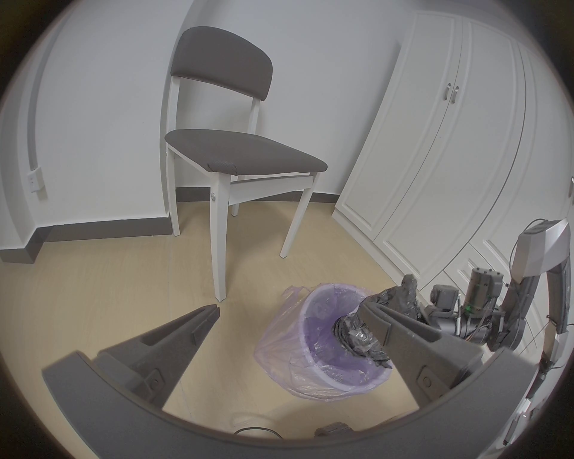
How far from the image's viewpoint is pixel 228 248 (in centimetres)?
64.9

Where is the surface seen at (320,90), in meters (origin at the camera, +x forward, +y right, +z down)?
(0.712, 0.207, -0.838)

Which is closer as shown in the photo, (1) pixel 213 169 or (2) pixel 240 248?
(1) pixel 213 169

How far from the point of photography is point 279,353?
0.216 metres

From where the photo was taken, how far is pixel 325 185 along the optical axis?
1245 mm

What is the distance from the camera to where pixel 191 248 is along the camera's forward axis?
0.576 metres

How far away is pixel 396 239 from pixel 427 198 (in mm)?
276

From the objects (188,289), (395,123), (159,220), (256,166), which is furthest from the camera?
(395,123)

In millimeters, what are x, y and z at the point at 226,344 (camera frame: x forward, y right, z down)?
(358, -169, 323)

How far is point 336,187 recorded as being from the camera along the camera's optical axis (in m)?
1.320

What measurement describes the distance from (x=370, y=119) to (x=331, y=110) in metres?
0.429

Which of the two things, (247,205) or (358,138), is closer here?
(247,205)

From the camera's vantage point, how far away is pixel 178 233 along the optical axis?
595 millimetres

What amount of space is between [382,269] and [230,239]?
0.888m

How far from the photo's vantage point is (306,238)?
870 mm

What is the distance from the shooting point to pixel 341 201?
1.079 meters

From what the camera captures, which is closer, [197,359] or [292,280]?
[197,359]

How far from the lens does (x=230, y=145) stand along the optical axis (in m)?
0.285

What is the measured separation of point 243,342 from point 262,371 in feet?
0.318

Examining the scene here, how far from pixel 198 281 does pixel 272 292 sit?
267 mm

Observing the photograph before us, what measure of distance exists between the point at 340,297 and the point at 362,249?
729 millimetres

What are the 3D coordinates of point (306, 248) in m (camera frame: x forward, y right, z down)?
(0.802, 0.108, 0.094)

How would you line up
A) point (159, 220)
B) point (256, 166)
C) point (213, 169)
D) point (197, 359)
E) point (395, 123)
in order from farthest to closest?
point (395, 123), point (159, 220), point (197, 359), point (256, 166), point (213, 169)
